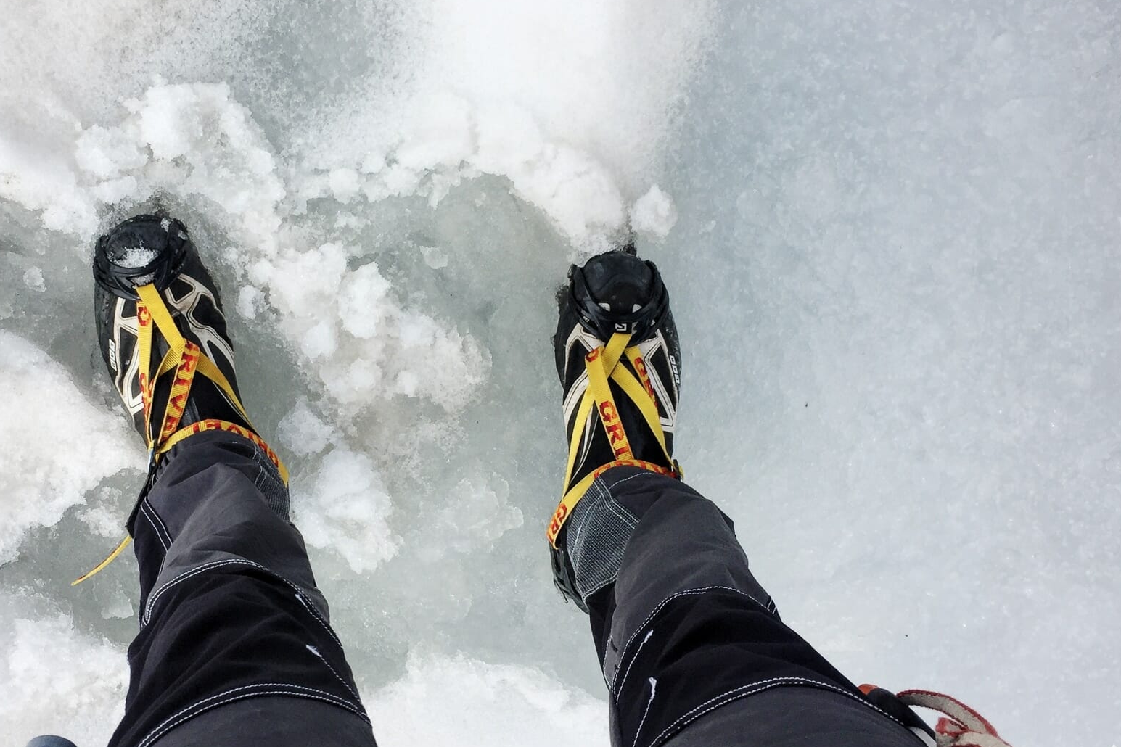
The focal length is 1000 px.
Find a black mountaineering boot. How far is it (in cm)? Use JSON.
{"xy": [164, 338], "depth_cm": 89.3}
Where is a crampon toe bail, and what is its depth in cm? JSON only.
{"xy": [139, 254], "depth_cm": 89.7}
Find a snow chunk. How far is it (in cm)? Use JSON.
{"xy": [347, 509], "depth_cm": 91.1}
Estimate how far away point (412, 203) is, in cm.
90.3
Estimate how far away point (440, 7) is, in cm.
87.5
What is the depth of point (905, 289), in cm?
87.0
